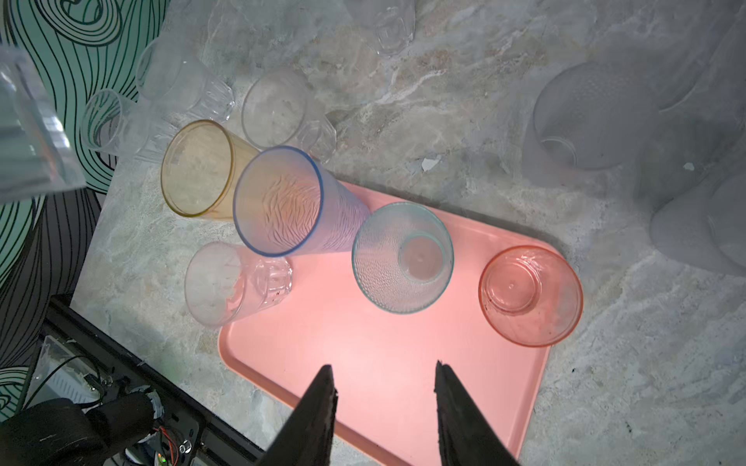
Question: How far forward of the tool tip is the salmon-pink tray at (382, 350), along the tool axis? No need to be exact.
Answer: 0.16 m

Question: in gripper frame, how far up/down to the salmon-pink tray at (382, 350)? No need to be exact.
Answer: down: 0.17 m

